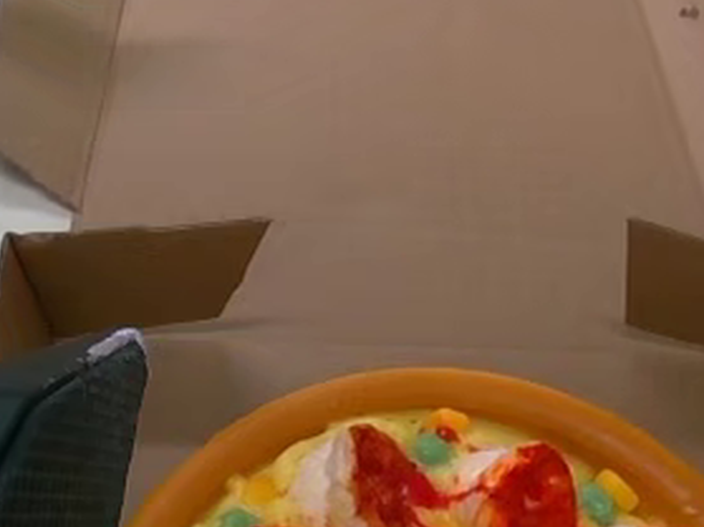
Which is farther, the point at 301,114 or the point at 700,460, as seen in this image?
the point at 301,114

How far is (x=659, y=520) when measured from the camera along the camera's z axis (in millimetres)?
244

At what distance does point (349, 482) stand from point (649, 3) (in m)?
0.28

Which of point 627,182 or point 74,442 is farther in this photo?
point 627,182

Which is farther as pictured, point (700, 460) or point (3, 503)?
point (700, 460)

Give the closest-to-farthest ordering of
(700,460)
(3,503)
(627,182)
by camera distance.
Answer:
(3,503), (700,460), (627,182)

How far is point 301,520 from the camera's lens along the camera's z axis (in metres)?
0.23

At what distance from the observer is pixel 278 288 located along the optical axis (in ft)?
0.99

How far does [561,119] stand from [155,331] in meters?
0.17

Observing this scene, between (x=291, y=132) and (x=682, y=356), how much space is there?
15.1 centimetres

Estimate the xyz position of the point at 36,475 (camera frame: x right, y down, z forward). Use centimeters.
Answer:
(-2.3, 1.6, 7.3)

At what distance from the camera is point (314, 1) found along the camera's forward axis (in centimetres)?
39.4

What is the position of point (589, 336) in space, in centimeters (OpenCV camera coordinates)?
(7.4, 2.3, 30.3)

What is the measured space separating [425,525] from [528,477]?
2.8cm

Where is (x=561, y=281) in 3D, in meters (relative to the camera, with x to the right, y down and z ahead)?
(0.068, 0.006, 0.317)

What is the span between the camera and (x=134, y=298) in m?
0.28

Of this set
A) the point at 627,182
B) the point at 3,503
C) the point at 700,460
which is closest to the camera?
the point at 3,503

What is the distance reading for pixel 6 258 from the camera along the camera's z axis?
25.1cm

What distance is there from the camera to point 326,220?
322mm

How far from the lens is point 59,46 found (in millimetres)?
357

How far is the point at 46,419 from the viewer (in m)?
0.08

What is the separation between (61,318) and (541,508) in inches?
5.46

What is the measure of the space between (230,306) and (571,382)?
10.4 centimetres
